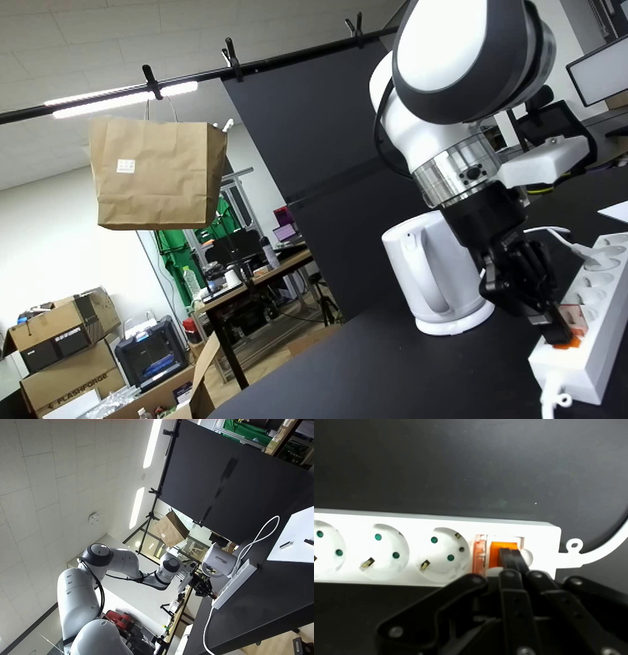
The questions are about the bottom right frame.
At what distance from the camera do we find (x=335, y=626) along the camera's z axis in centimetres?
21.2

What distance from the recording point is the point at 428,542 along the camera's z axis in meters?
0.18

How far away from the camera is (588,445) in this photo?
205 millimetres

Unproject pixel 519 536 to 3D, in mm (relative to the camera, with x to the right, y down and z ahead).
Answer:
(35, 0, 174)

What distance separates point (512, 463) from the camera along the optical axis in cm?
20.1

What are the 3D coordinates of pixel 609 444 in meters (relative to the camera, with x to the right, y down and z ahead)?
(0.117, -0.078, 0.206)

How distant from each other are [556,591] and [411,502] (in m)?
0.14

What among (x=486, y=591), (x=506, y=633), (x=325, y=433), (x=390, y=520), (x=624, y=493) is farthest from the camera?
(x=624, y=493)

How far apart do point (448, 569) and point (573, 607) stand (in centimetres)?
11.0

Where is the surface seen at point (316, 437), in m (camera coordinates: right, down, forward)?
(-0.120, -0.077, 0.184)

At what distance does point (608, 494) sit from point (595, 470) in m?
0.02

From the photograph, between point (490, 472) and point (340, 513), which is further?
point (490, 472)

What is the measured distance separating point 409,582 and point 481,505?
0.284 ft

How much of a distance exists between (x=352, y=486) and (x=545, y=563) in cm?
16.4

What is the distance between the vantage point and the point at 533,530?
6.84 inches

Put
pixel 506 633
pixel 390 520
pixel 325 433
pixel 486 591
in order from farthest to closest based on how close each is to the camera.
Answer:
1. pixel 325 433
2. pixel 390 520
3. pixel 486 591
4. pixel 506 633

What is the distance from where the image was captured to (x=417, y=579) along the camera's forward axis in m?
0.17

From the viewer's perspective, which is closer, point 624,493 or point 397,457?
point 397,457

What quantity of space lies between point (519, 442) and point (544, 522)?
6.9cm

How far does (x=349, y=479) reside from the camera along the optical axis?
19.2cm

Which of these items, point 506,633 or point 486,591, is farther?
point 486,591

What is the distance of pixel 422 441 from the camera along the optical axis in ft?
0.63

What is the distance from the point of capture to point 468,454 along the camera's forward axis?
0.20 meters
